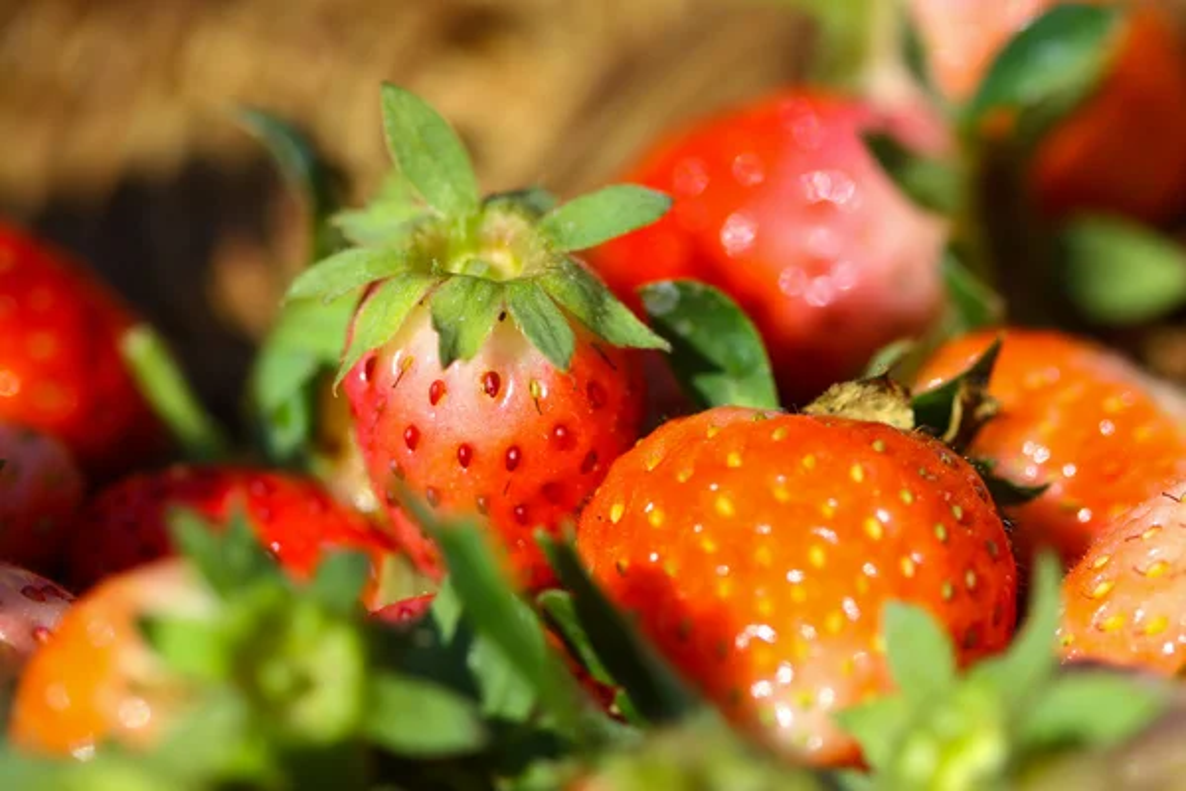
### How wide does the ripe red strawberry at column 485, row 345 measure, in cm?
About 2.5 cm.

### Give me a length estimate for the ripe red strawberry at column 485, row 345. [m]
Best guess, 0.041 m.

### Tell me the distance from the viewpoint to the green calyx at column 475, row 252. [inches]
Somewhere near 7.9 in.

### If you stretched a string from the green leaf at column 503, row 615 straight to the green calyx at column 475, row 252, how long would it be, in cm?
Around 5.3 cm, point to point.

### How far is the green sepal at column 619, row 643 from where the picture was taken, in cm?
17.1 cm or so.

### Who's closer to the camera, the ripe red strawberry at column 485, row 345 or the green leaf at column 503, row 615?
The green leaf is nearer.

